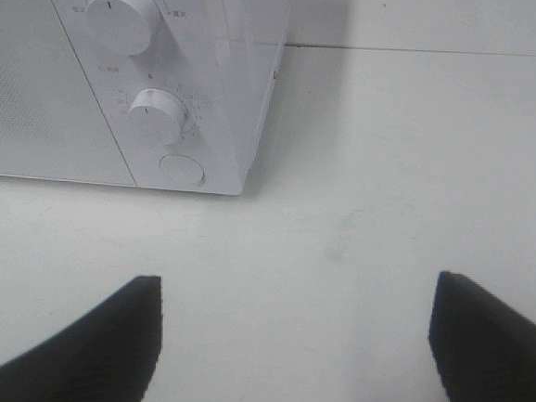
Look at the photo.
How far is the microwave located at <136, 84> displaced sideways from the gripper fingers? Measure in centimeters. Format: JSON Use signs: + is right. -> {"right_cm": -10.2}
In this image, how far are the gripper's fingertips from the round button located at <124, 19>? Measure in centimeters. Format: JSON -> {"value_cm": 20.5}
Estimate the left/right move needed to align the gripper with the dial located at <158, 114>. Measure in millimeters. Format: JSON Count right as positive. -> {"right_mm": -87}
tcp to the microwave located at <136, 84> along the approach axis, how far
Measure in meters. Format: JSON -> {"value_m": 0.216}
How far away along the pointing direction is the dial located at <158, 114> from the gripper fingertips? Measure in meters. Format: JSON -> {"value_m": 0.204}
